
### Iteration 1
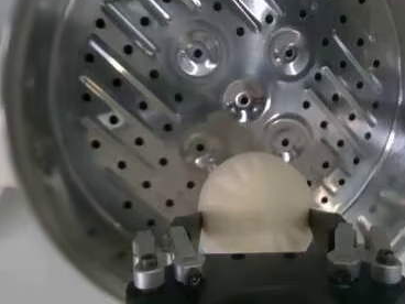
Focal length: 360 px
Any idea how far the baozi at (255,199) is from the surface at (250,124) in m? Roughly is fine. 0.08

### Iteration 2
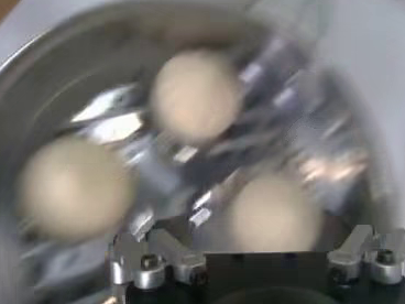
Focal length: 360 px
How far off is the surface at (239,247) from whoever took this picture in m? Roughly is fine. 0.28
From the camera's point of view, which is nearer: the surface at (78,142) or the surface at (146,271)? surface at (146,271)
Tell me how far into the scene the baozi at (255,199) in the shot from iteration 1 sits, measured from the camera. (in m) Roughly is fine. 0.22
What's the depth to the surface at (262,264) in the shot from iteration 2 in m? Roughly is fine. 0.15
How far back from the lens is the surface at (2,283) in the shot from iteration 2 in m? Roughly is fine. 0.26
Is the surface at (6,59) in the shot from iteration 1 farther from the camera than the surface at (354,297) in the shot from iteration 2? yes
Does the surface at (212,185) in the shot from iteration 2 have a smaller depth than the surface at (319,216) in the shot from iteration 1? no
